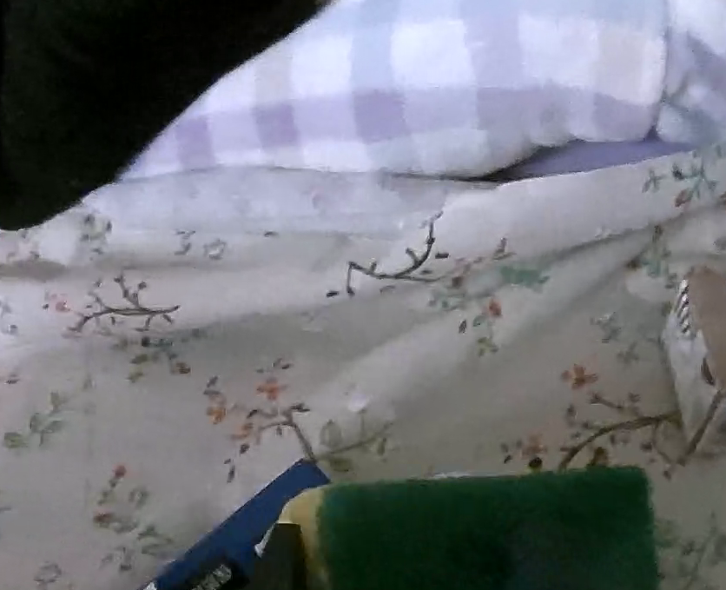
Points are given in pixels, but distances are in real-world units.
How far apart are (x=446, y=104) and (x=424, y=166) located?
19 mm

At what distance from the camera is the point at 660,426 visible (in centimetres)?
15.1

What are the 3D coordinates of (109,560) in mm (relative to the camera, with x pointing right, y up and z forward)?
(-79, -79, 154)

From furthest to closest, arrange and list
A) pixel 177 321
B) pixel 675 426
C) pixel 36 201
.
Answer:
pixel 36 201, pixel 177 321, pixel 675 426

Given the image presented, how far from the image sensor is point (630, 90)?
0.135 meters

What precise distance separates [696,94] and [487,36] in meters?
0.058

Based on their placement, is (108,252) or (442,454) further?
(108,252)

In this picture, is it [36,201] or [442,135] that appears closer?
[442,135]

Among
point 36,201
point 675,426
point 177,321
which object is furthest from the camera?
point 36,201

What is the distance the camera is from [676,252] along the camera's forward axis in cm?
16.9

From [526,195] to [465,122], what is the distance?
26 mm

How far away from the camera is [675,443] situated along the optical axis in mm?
147

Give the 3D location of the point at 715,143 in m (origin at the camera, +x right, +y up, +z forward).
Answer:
(0.101, 0.047, 0.145)

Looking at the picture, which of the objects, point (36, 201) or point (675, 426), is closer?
point (675, 426)

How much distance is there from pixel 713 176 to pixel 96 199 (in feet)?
0.739

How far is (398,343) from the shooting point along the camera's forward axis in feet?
0.584

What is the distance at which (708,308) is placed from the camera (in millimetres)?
143

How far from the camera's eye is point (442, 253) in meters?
0.160

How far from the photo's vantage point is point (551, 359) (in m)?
0.168

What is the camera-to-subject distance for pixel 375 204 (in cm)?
16.6

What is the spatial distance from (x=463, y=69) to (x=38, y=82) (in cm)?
17.9

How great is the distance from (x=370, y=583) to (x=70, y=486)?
0.435 feet

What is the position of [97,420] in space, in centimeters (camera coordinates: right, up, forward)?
(-9.8, -4.3, 19.5)
